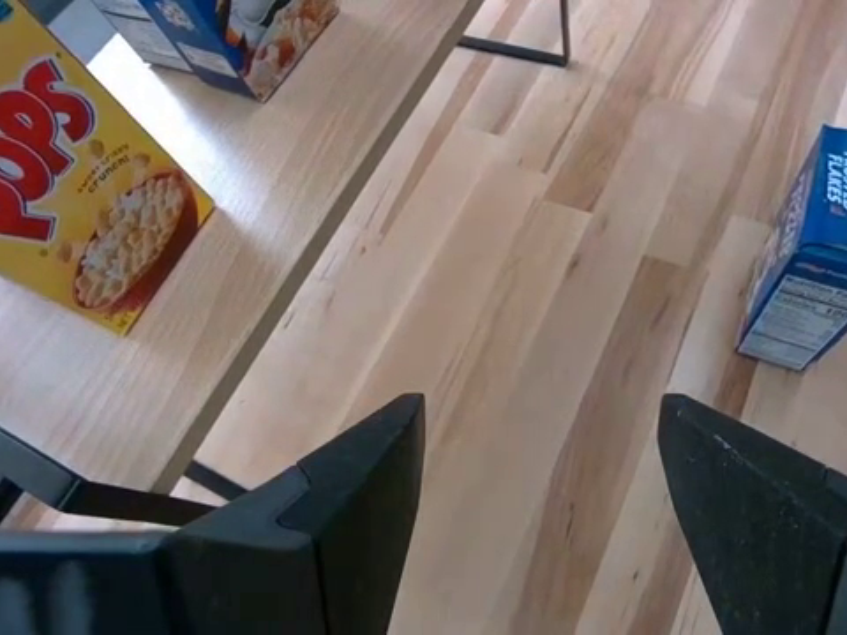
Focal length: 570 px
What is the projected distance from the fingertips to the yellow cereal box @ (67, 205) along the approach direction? Looks like 106 mm.
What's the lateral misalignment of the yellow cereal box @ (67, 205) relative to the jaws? It comes to 163 mm left.
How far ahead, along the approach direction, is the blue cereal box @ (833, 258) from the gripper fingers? It's 133 mm.
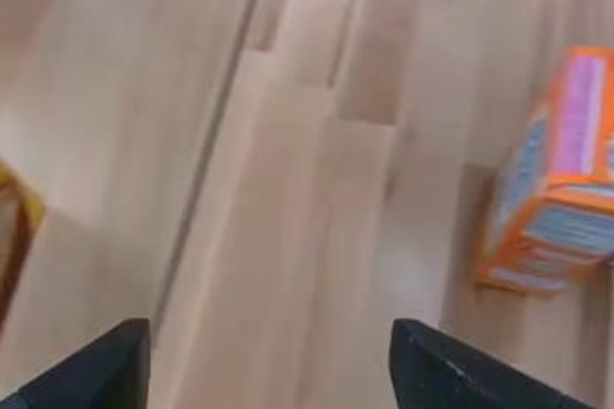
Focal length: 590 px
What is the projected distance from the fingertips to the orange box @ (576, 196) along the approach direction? Looks like 118 mm.
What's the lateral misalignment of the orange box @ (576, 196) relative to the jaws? It comes to 123 mm right.
